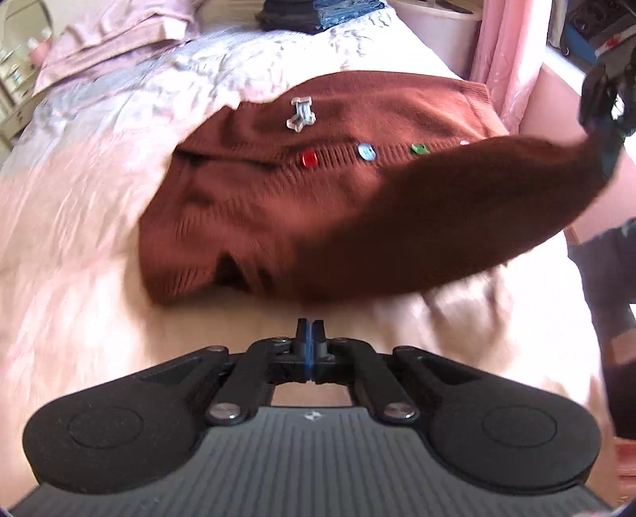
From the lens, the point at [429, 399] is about 6.4 centimeters away.
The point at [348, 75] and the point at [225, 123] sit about 20.1 centimeters from each other.
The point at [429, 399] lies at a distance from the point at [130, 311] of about 33.4 centimeters.
